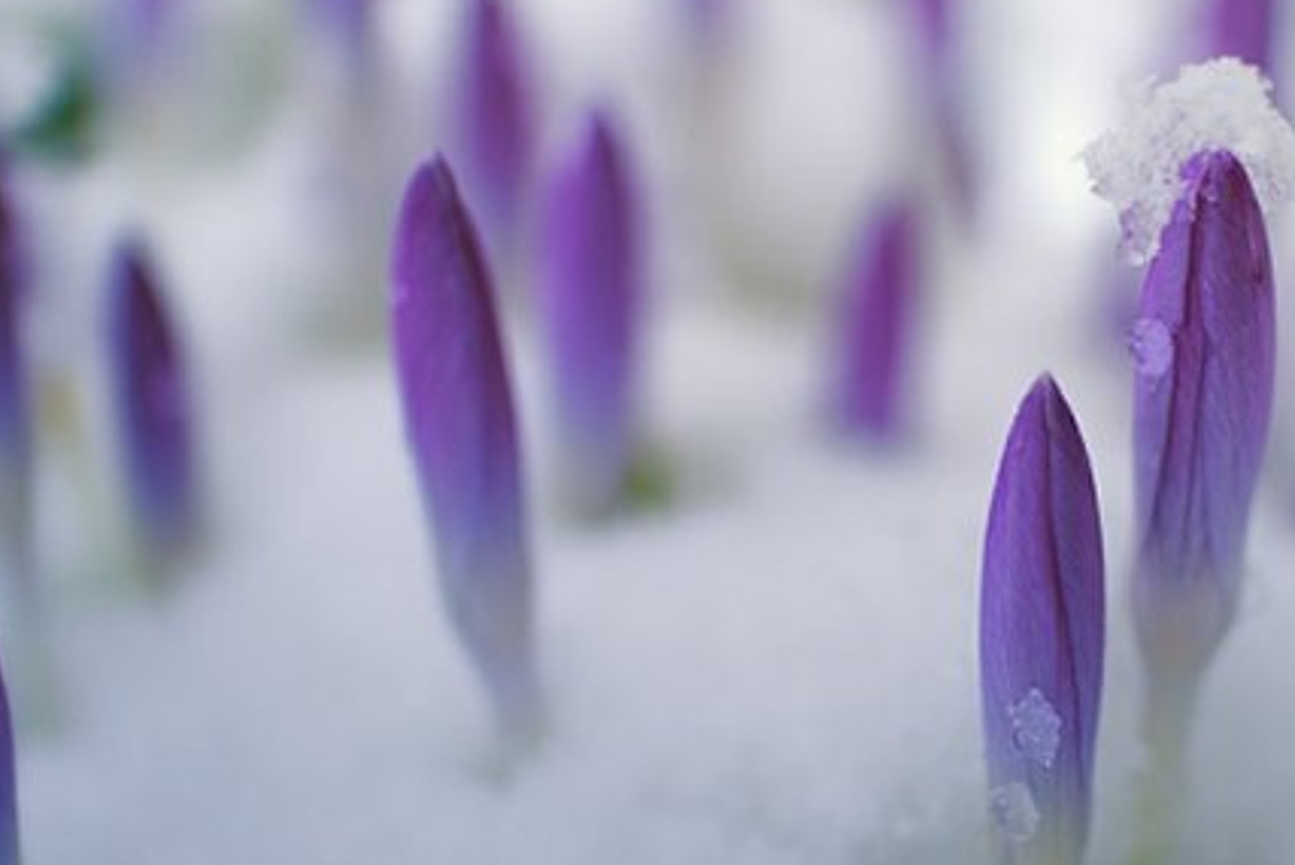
Guess how far the tall purple bud near column 1199, row 426 is from the lens. Tell me briefly.

Looks like 233 millimeters.

With the gripper opened to 30 millimeters, will the clump of snow on bud near column 1181, row 138 fit between the fingers? Write 1 for yes and 0 for no.

1

how far away is the purple crocus bud near column 465, row 432 from the camera in this shot
Answer in a sentence.

It's 251 millimeters away.

What is the real-world size of the tall purple bud near column 1199, row 426 at its longest? Tell me briefly.

Around 36 millimeters long.

Quick question, how long is the purple crocus bud near column 465, row 432? Tell me briefly.

Approximately 38 millimeters.

Edge to edge, how wide is the tall purple bud near column 1199, row 426? Answer in a sentence.

My estimate is 8 millimeters.

Please determine how far apart the tall purple bud near column 1199, row 426 and the clump of snow on bud near column 1181, row 138 are. Answer in a sentence.

I get 19 millimeters.

